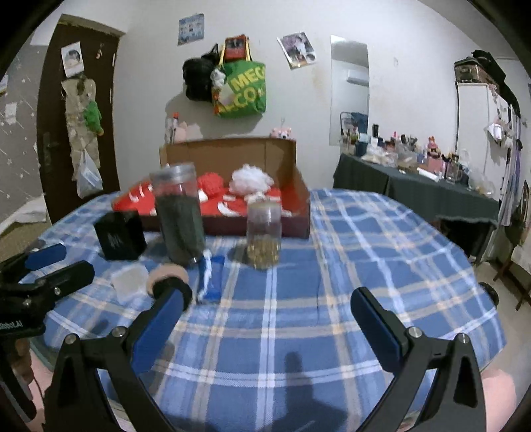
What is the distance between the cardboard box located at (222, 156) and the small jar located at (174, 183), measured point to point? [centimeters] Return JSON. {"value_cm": 34}
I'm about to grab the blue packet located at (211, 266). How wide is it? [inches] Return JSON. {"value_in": 1}
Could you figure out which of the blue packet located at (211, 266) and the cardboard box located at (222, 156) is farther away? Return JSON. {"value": "cardboard box"}
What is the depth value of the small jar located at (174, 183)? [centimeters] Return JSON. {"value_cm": 20}
